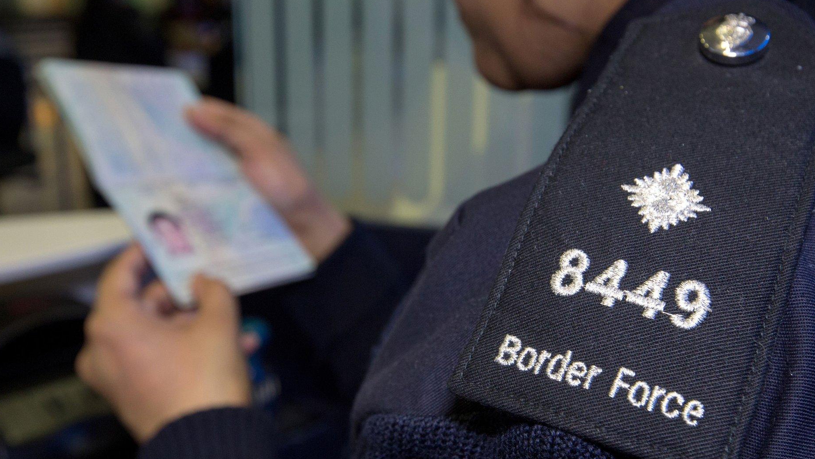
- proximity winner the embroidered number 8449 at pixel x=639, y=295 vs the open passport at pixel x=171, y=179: The embroidered number 8449
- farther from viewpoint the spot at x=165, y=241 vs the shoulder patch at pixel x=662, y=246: The spot at x=165, y=241
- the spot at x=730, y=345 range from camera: 23.9cm
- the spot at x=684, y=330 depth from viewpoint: 24.1cm
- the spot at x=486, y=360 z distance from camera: 24.8cm
